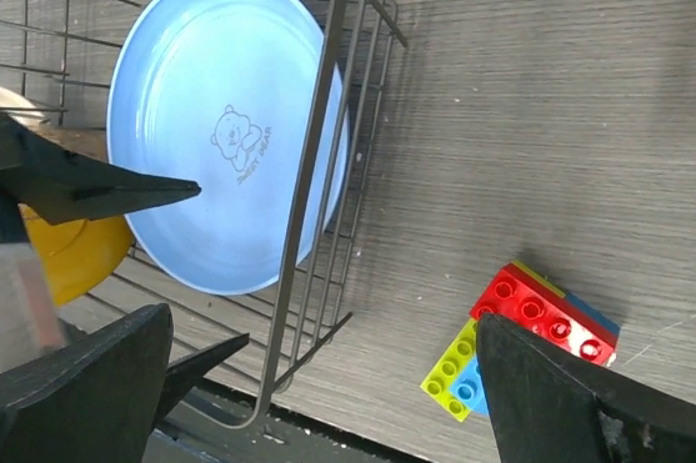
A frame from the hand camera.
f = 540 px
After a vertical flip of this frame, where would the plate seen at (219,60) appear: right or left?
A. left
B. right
A

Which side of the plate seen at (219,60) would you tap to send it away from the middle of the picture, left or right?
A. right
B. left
A

